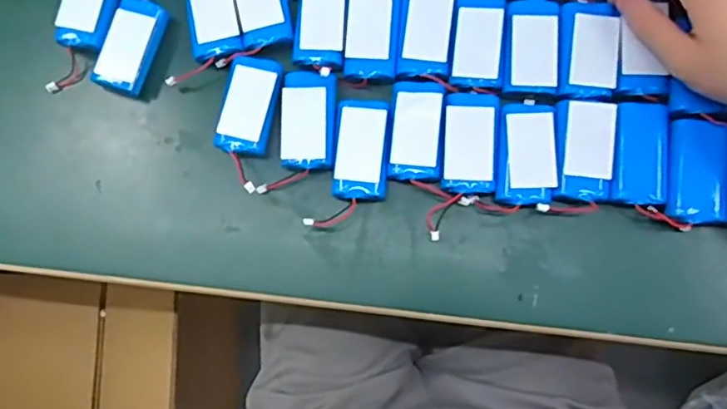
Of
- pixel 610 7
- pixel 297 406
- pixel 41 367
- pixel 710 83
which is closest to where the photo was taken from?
pixel 710 83

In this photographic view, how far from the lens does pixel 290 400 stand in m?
0.545

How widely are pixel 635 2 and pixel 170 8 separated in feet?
1.067

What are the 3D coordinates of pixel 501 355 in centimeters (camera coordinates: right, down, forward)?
(13.1, 14.4, 56.4)

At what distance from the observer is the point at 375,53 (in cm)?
41.0

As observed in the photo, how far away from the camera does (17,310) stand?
657 mm

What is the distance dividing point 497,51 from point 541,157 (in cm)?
8.1

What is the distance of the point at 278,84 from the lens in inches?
16.19

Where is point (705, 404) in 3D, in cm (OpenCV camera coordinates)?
(47.9, 28.0, 83.0)

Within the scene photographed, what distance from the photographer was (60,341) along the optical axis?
0.656 m

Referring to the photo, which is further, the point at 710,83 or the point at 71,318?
the point at 71,318

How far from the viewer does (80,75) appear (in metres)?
0.440

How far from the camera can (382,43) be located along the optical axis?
410 mm

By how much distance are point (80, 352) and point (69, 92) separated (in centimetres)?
33.8

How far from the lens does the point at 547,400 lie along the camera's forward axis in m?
0.529

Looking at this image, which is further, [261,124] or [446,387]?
[446,387]

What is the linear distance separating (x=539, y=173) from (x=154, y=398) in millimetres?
433

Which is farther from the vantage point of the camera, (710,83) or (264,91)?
(264,91)

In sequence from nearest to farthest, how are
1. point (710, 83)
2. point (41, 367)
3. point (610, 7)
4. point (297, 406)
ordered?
1. point (710, 83)
2. point (610, 7)
3. point (297, 406)
4. point (41, 367)

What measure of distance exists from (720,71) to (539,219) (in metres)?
0.138

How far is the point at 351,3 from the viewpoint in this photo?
0.417 m

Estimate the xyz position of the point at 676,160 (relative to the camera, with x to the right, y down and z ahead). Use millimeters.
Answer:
(206, -29, 389)

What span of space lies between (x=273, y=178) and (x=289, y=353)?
0.213m
